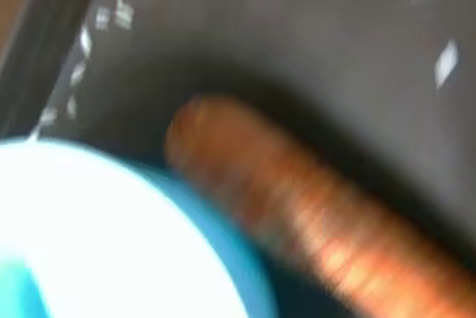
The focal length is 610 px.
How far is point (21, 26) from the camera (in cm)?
18.8
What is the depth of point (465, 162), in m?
0.152
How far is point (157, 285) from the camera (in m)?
0.193
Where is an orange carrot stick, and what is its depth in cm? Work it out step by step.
Location: (317, 224)
Edge pixels: (357, 311), (415, 231)
Span in the image = sqrt((415 - 357)^2 + (311 - 231)^2) = 99 px
Physical span: about 2.4 cm
Distance from the camera = focal length * physical span / span in the image = 610 * 2.4 / 99 = 14.8 cm
